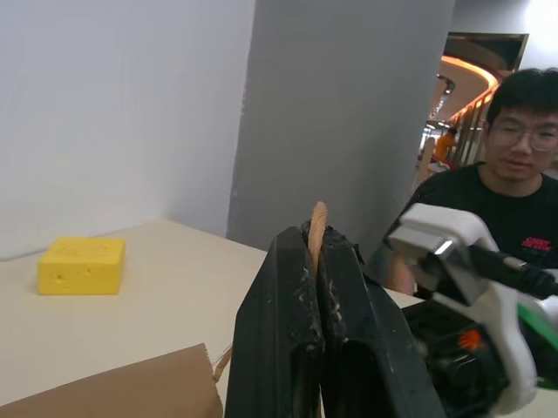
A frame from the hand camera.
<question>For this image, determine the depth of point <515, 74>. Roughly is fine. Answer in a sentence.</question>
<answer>I'd say 0.77m.</answer>
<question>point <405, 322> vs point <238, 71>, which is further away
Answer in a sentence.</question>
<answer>My answer is point <238, 71>.</answer>
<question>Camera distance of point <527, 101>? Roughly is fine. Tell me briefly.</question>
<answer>Roughly 0.73m.</answer>
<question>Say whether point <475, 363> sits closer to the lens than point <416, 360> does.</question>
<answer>No</answer>
